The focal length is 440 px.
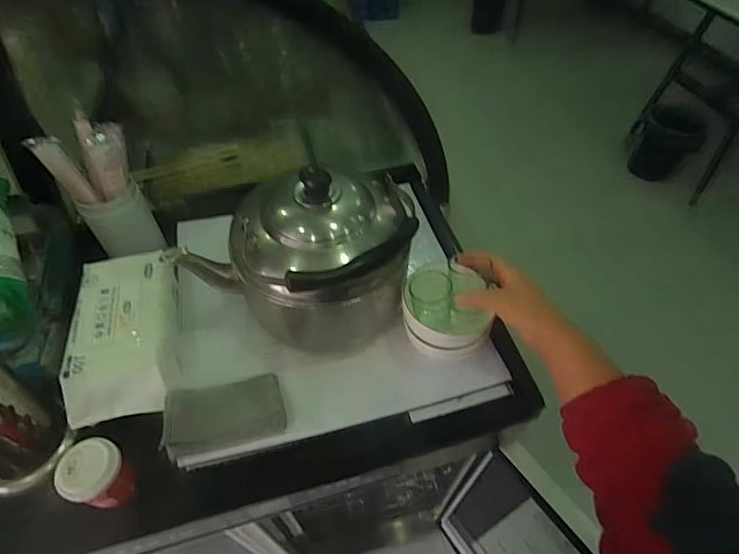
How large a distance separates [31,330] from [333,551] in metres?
1.029

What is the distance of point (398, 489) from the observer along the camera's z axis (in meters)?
1.146

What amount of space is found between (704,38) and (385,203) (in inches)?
90.78

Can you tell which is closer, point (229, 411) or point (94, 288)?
point (229, 411)

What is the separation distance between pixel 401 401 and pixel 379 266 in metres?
0.266

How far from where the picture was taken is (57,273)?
2.275ft

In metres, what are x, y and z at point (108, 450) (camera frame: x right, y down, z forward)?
(-0.271, 0.180, 0.451)

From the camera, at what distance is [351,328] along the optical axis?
2.251 feet

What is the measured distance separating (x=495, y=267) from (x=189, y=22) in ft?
3.384

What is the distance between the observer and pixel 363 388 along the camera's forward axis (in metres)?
0.693

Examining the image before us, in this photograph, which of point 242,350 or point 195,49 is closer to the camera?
point 242,350

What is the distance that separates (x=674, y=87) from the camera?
2.230 metres

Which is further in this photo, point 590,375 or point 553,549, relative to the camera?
point 553,549

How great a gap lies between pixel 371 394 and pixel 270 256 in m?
0.307

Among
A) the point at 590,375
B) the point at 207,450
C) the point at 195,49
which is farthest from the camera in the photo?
the point at 195,49

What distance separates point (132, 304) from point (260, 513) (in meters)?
0.304

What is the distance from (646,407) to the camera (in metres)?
0.390

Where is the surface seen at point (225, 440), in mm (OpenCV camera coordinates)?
(-165, 187, 500)

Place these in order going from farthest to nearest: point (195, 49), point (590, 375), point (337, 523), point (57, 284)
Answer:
point (337, 523) > point (195, 49) > point (57, 284) > point (590, 375)

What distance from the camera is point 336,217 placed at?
0.534 m

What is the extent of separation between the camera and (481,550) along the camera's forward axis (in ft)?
3.470

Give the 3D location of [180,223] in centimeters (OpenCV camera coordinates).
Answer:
(-31.5, -8.9, 72.5)

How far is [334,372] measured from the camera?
0.697 meters
